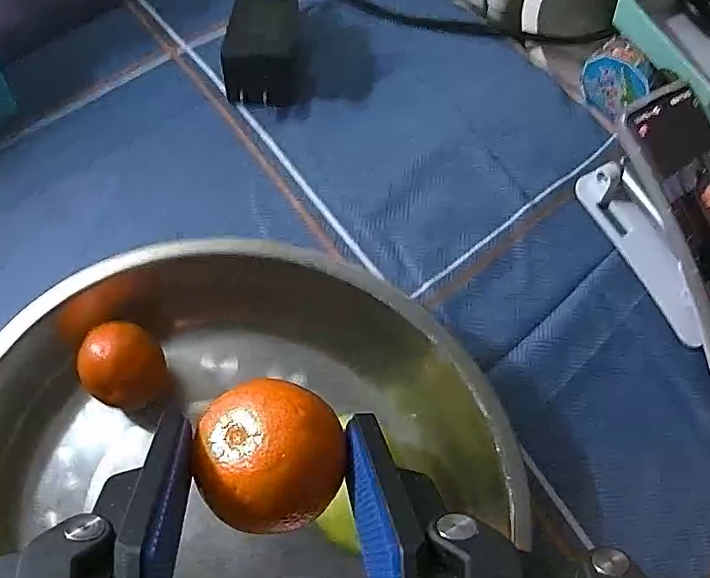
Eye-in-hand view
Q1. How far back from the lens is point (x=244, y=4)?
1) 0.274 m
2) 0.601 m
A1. 1

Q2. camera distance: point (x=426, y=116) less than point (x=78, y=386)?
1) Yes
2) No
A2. 2

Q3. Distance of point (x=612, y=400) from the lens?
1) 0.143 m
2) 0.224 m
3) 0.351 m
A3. 2

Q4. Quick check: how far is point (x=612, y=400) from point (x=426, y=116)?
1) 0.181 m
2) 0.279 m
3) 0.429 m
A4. 1

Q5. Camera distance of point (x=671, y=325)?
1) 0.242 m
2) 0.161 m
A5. 1

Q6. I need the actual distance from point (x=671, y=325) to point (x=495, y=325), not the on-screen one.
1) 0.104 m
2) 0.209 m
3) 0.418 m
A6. 1

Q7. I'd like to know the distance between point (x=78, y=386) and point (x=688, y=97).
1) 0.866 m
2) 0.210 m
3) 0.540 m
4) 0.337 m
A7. 4

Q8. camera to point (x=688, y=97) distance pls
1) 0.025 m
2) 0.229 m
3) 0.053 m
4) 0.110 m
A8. 2

